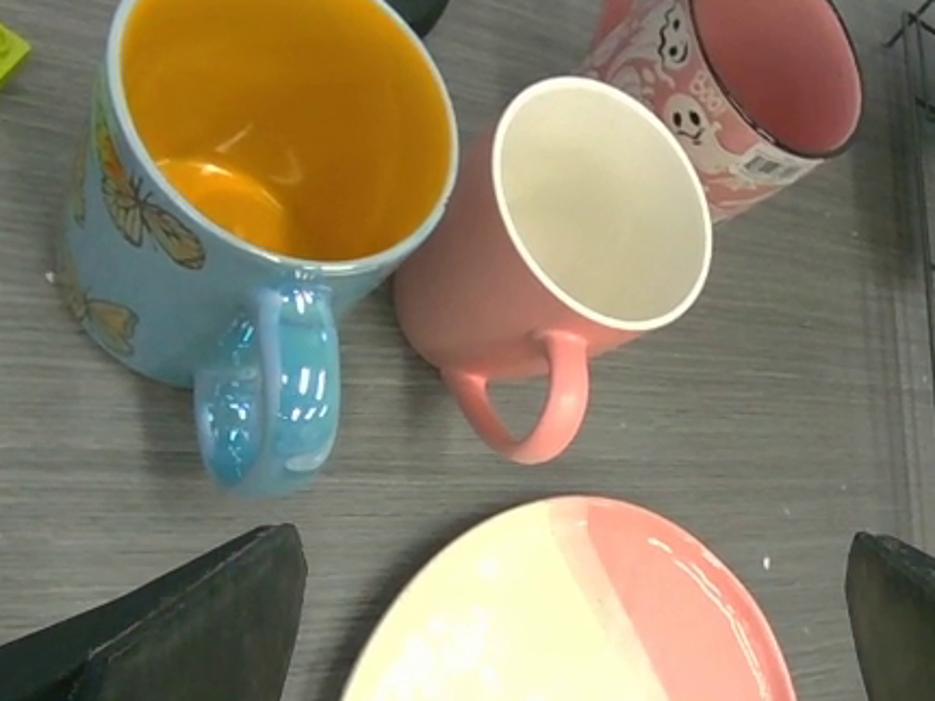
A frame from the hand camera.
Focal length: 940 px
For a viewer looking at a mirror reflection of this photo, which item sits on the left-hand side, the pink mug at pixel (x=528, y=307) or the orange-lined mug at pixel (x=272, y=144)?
the pink mug
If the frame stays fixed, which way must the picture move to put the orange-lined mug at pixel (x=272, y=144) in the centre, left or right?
right
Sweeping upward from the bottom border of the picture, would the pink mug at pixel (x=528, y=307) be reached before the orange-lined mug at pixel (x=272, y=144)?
yes
